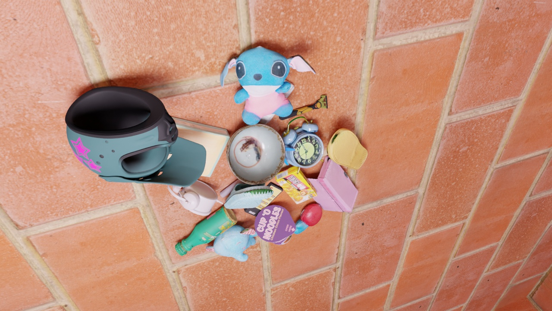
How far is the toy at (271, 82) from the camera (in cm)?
95.0
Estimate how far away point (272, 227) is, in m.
1.246
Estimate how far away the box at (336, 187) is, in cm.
132.8
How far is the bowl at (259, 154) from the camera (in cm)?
106.1
